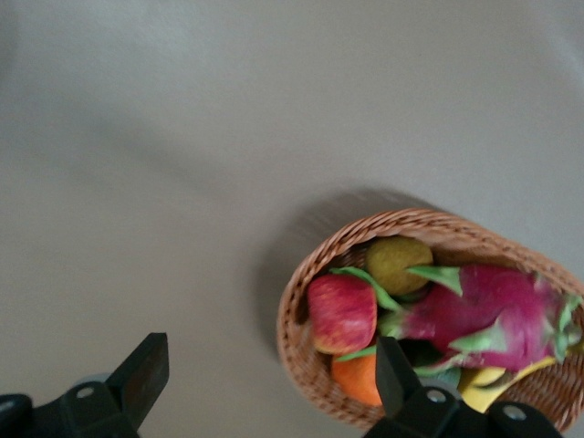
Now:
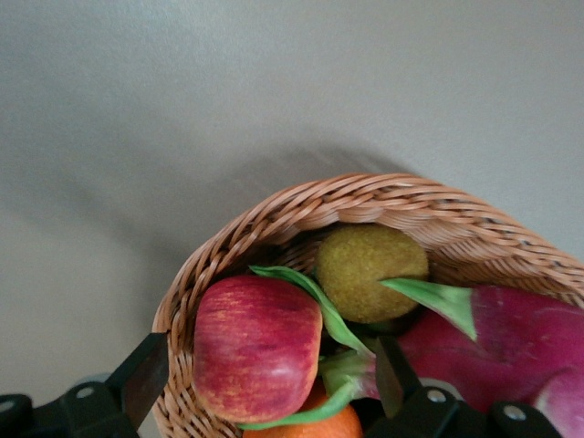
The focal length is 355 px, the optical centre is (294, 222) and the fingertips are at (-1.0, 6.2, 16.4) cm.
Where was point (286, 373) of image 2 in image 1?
[362, 322]
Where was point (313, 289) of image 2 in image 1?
[368, 278]
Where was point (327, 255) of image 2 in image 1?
[372, 258]
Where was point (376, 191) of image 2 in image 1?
[397, 219]
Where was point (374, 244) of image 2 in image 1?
[399, 248]
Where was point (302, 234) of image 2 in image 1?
[354, 246]
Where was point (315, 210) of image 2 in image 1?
[365, 234]
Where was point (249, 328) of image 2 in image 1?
[340, 301]
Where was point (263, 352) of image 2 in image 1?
[349, 312]
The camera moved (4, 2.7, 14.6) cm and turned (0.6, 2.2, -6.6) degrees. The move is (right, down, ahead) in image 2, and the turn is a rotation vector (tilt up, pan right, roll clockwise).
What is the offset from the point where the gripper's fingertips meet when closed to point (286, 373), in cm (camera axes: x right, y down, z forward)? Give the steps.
Same point in image 1: (362, 322)
Lens distortion: small
Without the rotation = (362, 322) rotated by (-0.6, -2.2, 6.6) degrees = (336, 332)
Parallax in x = 336 - 286 = 50 px
Pixels from centre = 336 - 294 = 42 px
Depth = (focal length * move right - pixels from centre * move ahead) / parallax = (355 * 4 - 42 * 14.6) / 50 = (1420 - 613.2) / 50 = 806.8 / 50 = 16.1 cm
Right of the camera = (x - centre x) * depth / focal length = (286 - 294) * 16.1 / 355 = -0.4 cm
Down from the camera = (y - centre y) * depth / focal length = (373 - 222) * 16.1 / 355 = 6.8 cm
Offset = (right, down, depth) - fingertips = (-0.4, 6.8, 16.1) - (-1.0, 6.2, 16.4) = (0.6, 0.6, -0.3) cm
Between the fingers? yes
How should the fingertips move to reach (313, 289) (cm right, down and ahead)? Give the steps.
Same point in image 1: (368, 278)
Lens distortion: small
Without the rotation = (368, 278) rotated by (-0.6, -2.2, 6.6) degrees = (347, 289)
Parallax in x = 347 - 313 = 34 px
Pixels from centre = 347 - 294 = 53 px
Depth = (focal length * move right - pixels from centre * move ahead) / parallax = (355 * 4 - 53 * 14.6) / 34 = (1420 - 773.8) / 34 = 646.2 / 34 = 19.0 cm
Right of the camera = (x - centre x) * depth / focal length = (313 - 294) * 19.0 / 355 = 1.0 cm
Down from the camera = (y - centre y) * depth / focal length = (289 - 222) * 19.0 / 355 = 3.6 cm
Offset = (right, down, depth) - fingertips = (1.0, 3.6, 19.0) - (-1.0, 6.2, 16.4) = (2.0, -2.6, 2.6) cm
Between the fingers? no
